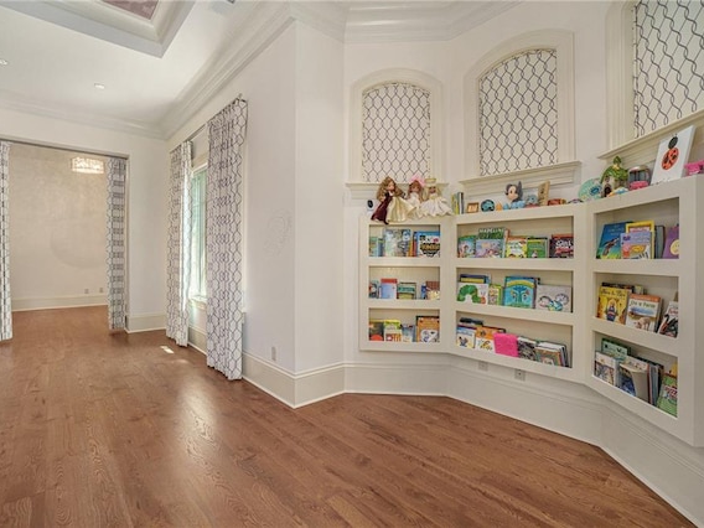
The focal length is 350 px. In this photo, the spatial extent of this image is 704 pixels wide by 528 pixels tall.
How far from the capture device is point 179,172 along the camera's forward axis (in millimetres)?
4953

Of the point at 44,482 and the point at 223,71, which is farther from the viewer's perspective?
the point at 223,71

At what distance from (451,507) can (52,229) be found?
9.60 meters

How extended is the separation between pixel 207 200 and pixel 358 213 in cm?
207

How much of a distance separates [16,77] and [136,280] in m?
2.95

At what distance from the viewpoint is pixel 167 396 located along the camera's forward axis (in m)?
3.07

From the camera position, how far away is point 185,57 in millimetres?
3729

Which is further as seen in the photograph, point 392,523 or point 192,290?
point 192,290

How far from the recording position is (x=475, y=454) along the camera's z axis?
7.00ft

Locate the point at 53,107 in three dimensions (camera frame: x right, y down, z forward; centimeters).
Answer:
(-419, -220, 487)

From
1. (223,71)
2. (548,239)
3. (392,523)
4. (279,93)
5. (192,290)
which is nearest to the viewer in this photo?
(392,523)

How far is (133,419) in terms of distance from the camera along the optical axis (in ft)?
8.57

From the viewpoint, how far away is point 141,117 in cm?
531

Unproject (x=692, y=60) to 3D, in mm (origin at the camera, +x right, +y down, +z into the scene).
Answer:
(1773, -1062, 1805)

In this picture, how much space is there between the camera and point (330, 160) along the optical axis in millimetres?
3041

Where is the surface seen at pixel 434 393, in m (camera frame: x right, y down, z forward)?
(0.72, 1.14, 3.04)

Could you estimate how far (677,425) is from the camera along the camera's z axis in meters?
1.62

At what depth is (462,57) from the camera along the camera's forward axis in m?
2.97

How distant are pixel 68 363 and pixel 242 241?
8.30 feet

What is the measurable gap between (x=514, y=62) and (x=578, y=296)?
1.85 metres

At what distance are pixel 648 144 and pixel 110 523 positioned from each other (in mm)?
3352

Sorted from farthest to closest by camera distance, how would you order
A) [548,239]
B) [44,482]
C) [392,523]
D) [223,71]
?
[223,71] → [548,239] → [44,482] → [392,523]

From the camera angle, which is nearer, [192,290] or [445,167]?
[445,167]
